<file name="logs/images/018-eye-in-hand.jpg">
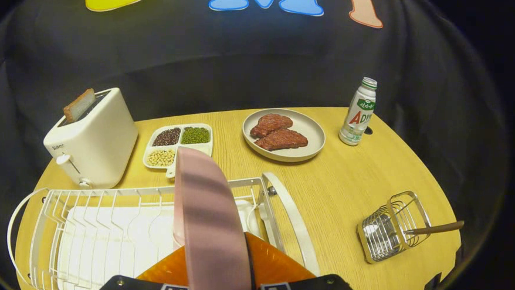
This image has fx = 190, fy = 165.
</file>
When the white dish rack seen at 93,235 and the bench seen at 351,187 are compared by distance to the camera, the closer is the white dish rack.
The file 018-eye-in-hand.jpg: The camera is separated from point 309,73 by 60.5 cm.
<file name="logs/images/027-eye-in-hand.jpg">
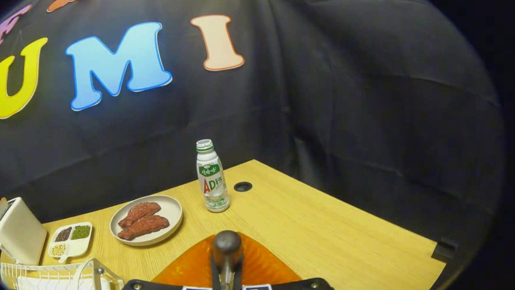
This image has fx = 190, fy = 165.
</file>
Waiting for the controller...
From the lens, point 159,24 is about 49.2 cm away.
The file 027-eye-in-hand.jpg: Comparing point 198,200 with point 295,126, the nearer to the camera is point 198,200.
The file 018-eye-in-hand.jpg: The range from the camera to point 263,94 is 62.4 cm.
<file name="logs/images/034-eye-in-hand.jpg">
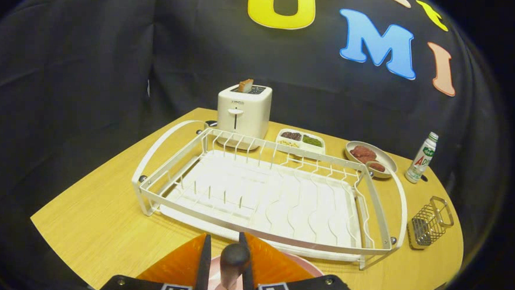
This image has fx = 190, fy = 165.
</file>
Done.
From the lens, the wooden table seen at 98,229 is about 19.8 cm away.
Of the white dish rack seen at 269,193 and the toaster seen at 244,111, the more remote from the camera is the toaster.
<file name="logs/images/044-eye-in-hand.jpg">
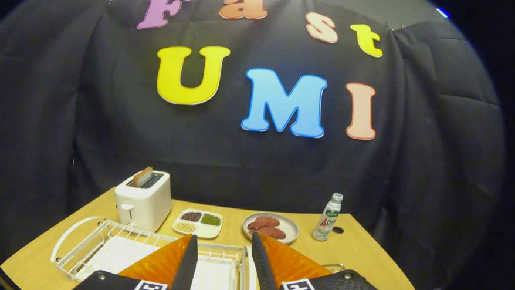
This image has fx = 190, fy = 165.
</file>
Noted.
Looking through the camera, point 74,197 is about 66.4 cm away.
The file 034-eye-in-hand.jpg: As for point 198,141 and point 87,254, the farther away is point 198,141.
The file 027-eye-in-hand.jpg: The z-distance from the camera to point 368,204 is 64.8 cm.
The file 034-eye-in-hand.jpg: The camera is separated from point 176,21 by 68.0 cm.
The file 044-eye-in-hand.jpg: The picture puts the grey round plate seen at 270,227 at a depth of 60.3 cm.
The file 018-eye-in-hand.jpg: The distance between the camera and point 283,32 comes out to 49.5 cm.
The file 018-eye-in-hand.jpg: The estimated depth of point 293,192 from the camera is 32.6 cm.
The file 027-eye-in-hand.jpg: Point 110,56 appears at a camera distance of 42.4 cm.
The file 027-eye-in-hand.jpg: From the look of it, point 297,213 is 39.3 cm from the camera.
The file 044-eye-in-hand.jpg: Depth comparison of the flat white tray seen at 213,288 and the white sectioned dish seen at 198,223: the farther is the white sectioned dish.
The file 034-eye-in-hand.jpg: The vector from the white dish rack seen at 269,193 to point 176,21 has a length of 94.7 cm.
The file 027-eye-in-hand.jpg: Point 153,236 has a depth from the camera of 31.8 cm.
